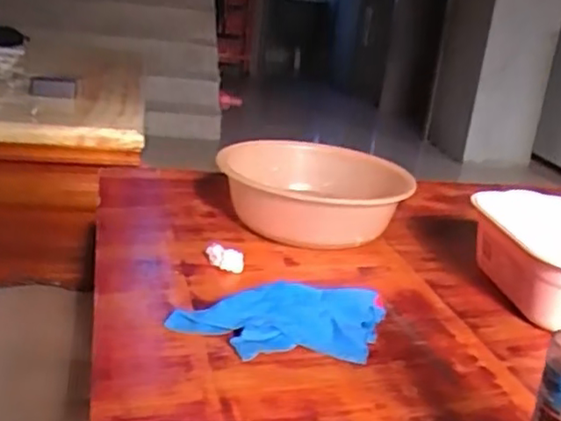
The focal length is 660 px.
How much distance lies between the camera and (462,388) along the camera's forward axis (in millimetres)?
722

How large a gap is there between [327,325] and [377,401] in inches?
5.27

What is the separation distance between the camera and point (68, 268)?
1.86 metres

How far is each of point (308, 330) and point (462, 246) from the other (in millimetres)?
447

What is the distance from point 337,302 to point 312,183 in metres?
0.44

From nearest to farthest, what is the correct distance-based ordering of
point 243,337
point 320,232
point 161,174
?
1. point 243,337
2. point 320,232
3. point 161,174

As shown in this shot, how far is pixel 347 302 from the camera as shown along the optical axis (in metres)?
0.85

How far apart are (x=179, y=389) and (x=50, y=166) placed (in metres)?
1.22

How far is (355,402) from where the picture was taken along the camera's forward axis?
0.68 m

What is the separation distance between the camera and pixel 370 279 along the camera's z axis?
0.97 meters

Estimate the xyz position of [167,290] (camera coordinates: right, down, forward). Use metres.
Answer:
(-0.148, 0.105, 0.875)

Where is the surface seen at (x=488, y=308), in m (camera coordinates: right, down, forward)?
(0.295, 0.138, 0.920)

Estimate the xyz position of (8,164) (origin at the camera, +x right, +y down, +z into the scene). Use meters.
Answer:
(-0.710, -0.120, 1.748)

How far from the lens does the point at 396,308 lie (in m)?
0.88

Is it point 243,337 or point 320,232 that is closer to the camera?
point 243,337

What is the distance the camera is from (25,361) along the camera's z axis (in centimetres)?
187.4

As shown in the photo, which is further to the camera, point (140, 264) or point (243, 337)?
point (140, 264)

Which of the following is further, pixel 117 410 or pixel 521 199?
pixel 521 199

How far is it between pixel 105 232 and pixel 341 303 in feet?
1.33

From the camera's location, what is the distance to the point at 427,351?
2.581 ft

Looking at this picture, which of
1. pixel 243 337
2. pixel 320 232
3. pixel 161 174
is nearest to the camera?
pixel 243 337

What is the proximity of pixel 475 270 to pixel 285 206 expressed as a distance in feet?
1.04

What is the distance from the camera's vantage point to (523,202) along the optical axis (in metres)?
1.03
